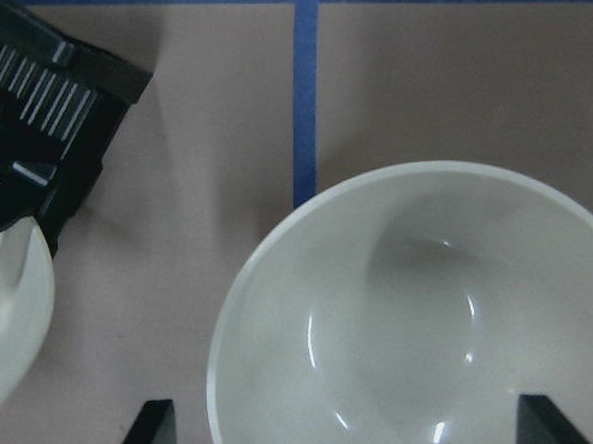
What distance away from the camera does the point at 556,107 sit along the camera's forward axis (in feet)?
0.77

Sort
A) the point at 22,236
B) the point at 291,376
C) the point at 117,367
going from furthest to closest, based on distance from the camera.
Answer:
the point at 117,367, the point at 291,376, the point at 22,236

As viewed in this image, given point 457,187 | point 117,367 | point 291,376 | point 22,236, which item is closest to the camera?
point 457,187

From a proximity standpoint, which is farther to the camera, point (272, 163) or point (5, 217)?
point (272, 163)

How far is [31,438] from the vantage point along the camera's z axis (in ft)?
0.86

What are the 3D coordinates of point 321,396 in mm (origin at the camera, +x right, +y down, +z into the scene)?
(11, 75, 242)

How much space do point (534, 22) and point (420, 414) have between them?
175 mm

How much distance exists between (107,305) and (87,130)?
0.258 feet

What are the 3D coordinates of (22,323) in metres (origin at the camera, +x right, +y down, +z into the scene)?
(-0.091, 0.033, 0.185)

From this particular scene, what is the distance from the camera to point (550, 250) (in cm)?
20.5

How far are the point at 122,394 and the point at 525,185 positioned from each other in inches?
7.70

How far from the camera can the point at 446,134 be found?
23.6cm

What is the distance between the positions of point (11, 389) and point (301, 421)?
0.11 meters

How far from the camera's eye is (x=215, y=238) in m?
0.25

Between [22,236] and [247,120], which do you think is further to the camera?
[247,120]

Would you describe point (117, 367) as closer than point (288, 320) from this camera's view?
No

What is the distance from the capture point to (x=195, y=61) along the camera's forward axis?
0.771 feet

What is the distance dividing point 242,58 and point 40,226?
4.21 inches

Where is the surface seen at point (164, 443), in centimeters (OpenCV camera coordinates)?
(-3.2, 5.3, 13.6)

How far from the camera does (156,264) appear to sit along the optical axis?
0.816ft

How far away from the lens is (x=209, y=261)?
248 millimetres

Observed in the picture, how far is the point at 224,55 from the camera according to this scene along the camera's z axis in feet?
0.77

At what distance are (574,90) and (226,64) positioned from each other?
0.15 metres
